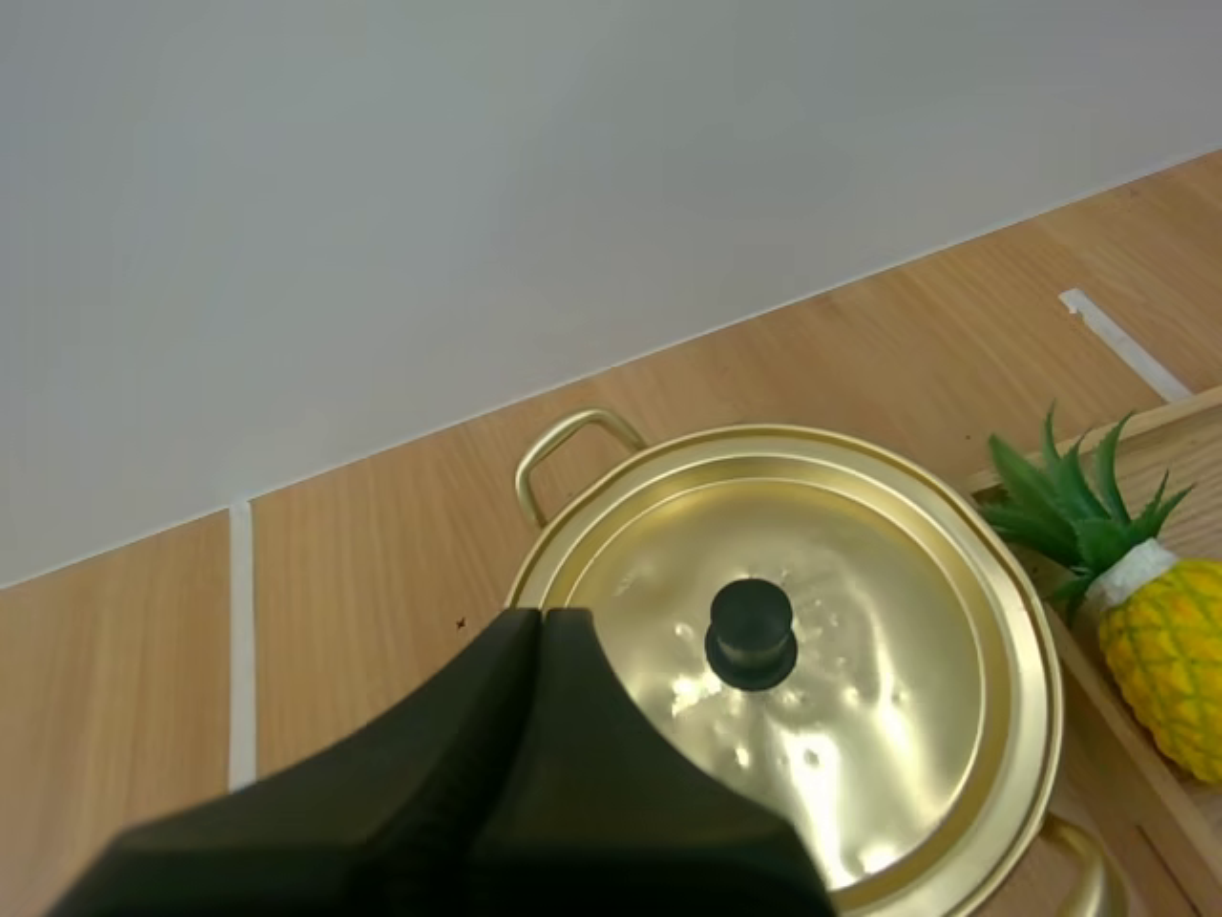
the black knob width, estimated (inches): 1.1
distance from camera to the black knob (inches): 8.6
